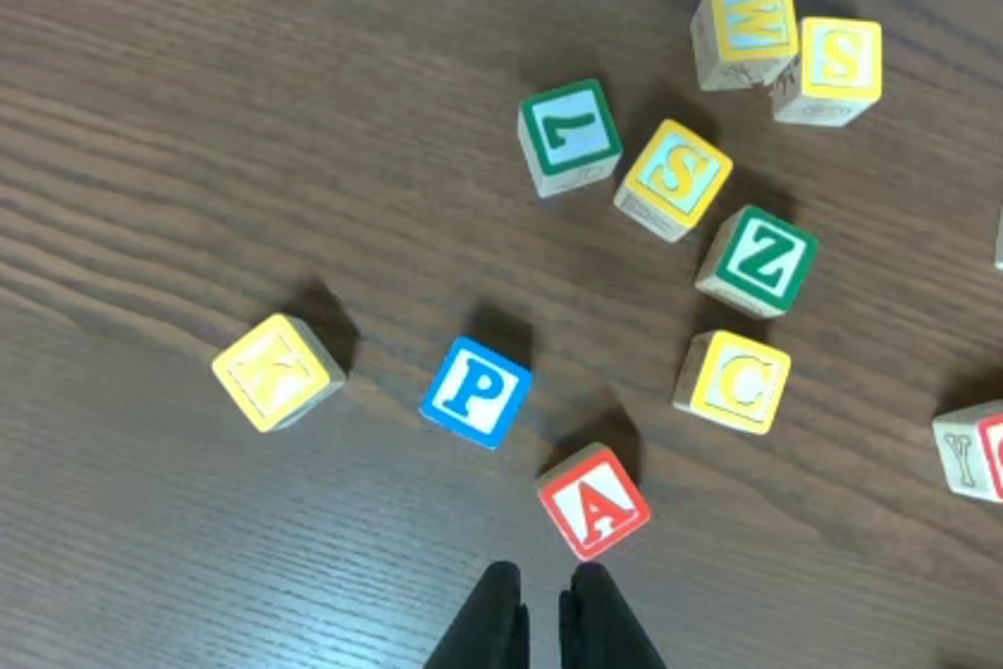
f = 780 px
Sweeping a vertical line from the image's left edge toward its right, would it reach the yellow cube at column 280, row 376 before the yellow block at column 741, row 378?
A) no B) yes
B) yes
If the gripper were lined up over the yellow cube at column 280, row 376 but meant to reach the yellow block at column 741, row 378, which way should it shift in the image, right or left?
A) right B) left
A) right
